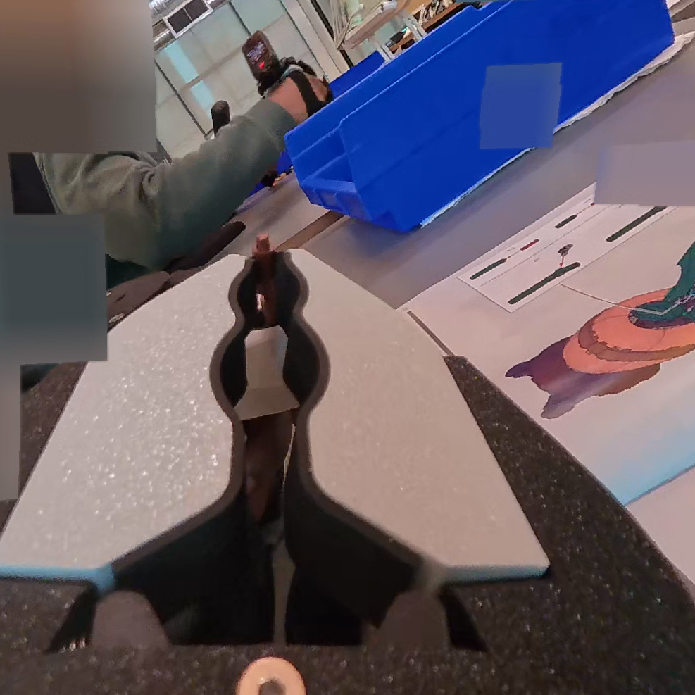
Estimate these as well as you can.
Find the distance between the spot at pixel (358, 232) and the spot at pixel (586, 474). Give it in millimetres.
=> 485 millimetres
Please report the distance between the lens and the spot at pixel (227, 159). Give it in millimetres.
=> 728 millimetres
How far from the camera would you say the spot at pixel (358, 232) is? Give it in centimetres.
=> 54.7 centimetres
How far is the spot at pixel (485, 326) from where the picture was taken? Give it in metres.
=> 0.279 metres
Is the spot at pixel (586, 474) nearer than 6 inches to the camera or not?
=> yes
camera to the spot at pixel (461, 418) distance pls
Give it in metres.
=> 0.086 metres
